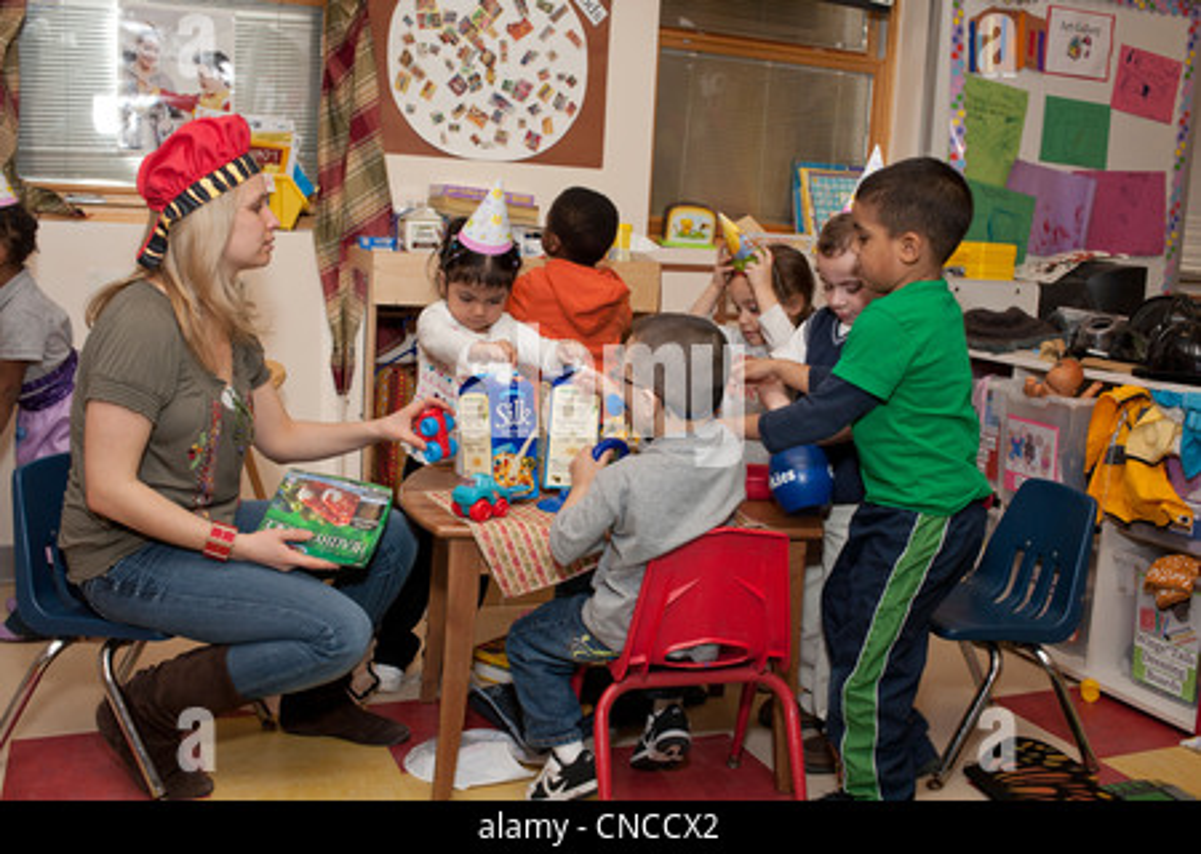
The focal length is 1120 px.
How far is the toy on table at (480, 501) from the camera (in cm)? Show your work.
Edge pixels: (451, 498), (509, 498)
True span ≈ 11.0 cm
Span in pixels = 509 − 451 = 58 px
Distance = focal length × true span / span in pixels = 1120 × 11.0 / 58 = 212.4 cm
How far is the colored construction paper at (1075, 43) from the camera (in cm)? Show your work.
Edge pixels: (1078, 8), (1078, 78)
True span ≈ 28.6 cm
Span in pixels = 78 − 8 = 70 px
Distance = focal length × true span / span in pixels = 1120 × 28.6 / 70 = 457.6 cm
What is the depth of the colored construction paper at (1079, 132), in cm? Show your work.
Edge pixels: (1079, 100), (1072, 166)
True span ≈ 27.4 cm
Span in pixels = √((1079 − 1072)² + (166 − 100)²) = 66 px
Distance = focal length × true span / span in pixels = 1120 × 27.4 / 66 = 465.0 cm
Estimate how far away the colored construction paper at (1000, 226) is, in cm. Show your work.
Edge pixels: (969, 186), (1036, 202)
True span ≈ 27.2 cm
Span in pixels = √((1036 − 969)² + (202 − 186)²) = 69 px
Distance = focal length × true span / span in pixels = 1120 × 27.2 / 69 = 441.5 cm
